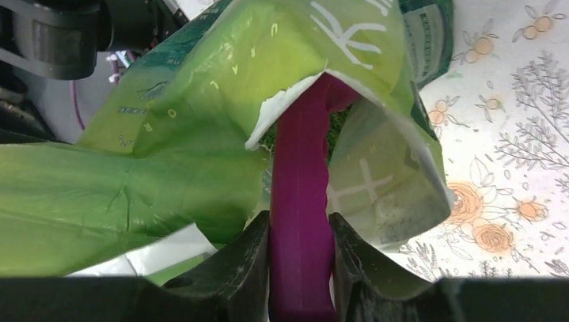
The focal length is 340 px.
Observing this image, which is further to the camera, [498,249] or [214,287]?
[498,249]

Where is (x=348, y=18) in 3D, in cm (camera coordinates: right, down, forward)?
(2.3, -5.2, 12.4)

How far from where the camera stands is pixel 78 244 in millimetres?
121

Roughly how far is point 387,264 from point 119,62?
48.6 centimetres

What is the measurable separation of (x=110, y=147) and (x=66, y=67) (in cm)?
21.8

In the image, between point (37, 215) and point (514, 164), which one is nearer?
point (37, 215)

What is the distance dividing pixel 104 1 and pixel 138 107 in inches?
9.70

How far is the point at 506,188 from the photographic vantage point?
10.30 inches

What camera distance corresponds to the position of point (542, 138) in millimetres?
239

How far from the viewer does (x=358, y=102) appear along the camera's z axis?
0.14m

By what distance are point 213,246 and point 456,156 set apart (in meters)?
0.23

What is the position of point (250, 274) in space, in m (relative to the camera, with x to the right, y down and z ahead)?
(-0.008, 0.026, 0.078)

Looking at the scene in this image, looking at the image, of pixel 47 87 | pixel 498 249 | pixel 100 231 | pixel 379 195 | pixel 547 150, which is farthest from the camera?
pixel 47 87

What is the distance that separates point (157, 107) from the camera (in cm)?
14.7

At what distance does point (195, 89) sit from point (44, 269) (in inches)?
3.26

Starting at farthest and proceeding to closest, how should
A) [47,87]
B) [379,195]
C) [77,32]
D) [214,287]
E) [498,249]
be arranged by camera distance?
[47,87] > [77,32] > [498,249] > [379,195] > [214,287]

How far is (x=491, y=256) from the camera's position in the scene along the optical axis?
28.4 cm

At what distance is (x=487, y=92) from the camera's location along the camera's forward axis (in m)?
0.25

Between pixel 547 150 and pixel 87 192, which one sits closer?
pixel 87 192

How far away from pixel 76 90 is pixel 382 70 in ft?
1.84

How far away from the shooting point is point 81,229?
12.4cm

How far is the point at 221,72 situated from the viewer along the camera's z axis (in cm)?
12.8

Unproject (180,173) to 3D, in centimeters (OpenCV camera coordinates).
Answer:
(-3.9, 0.5, 13.1)
